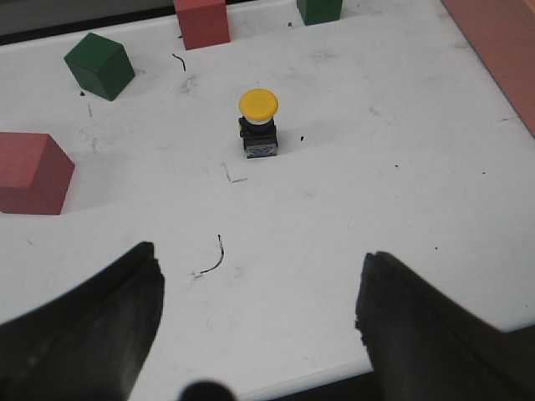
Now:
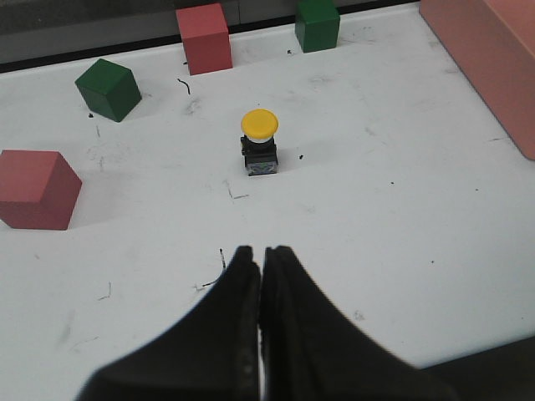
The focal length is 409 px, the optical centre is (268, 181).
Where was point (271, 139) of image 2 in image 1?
[270, 120]
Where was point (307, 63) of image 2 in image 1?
[308, 36]
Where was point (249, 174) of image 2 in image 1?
[248, 156]
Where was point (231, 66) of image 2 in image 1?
[228, 40]
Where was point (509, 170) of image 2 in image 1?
[518, 153]
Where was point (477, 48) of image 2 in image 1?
[489, 21]
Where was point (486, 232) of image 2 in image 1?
[491, 218]
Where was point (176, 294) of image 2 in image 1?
[174, 281]
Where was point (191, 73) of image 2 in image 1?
[187, 47]
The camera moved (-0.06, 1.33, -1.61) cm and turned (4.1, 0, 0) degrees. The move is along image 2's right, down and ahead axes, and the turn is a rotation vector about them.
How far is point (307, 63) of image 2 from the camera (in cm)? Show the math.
Match in image 1: (308, 36)
Lens distortion: small
Corrected for the turn = (308, 36) rotated by (-4.1, 0, 0) degrees = (307, 68)
Shift in y = 68 − 63 = 5 px, too small to triangulate
Estimated depth ≈ 56.7 cm
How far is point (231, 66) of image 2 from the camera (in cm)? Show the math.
Match in image 1: (228, 40)
Lens distortion: small
Corrected for the turn = (228, 40) rotated by (-4.1, 0, 0) degrees = (229, 72)
Shift in y = 72 − 66 = 6 px, too small to triangulate
Estimated depth ≈ 56.2 cm
